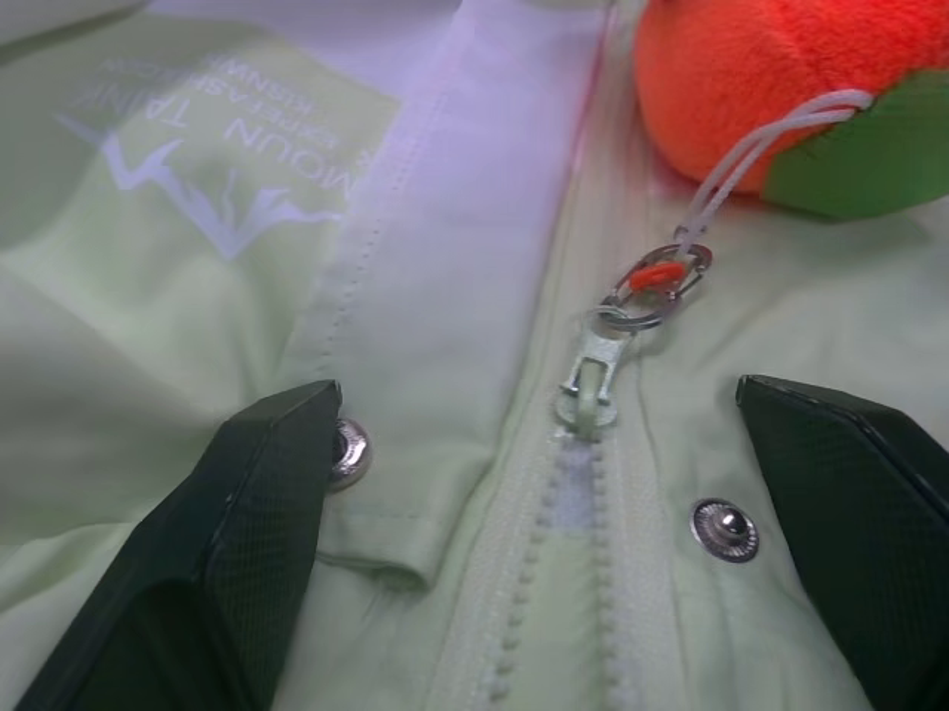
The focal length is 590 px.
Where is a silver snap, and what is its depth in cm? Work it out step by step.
Pixel: (722, 526)
Opposite edges: (692, 514), (758, 547)
Span in the image = √((758 - 692)² + (547 - 514)²) = 74 px
Actual span ≈ 1.1 cm
Distance from the camera = focal length · actual span / span in the image = 590 · 1.1 / 74 = 8.8 cm
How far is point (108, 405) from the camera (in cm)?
8.1
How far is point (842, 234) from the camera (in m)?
0.12
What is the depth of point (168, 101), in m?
0.12
